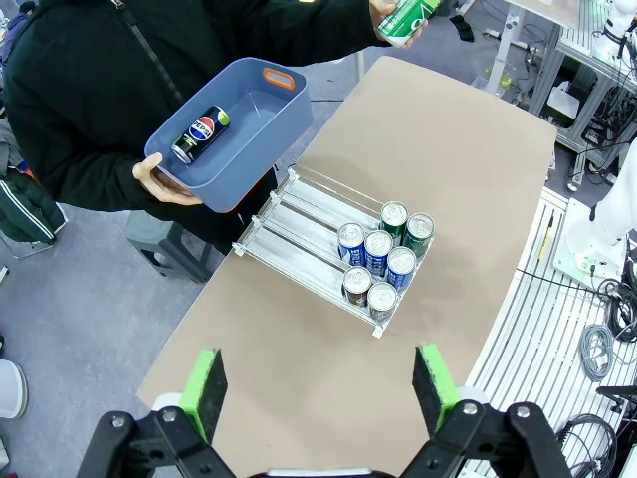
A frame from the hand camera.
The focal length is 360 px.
distance camera to the bin at [261, 109]: 691 mm
the bin at [261, 109] to the dispenser lanes at [294, 214] straight line: 258 mm
est. distance the surface at [287, 242] to the surface at [326, 196]: 145 mm
camera distance the dispenser lanes at [294, 214] minus the surface at [211, 48]: 192 mm
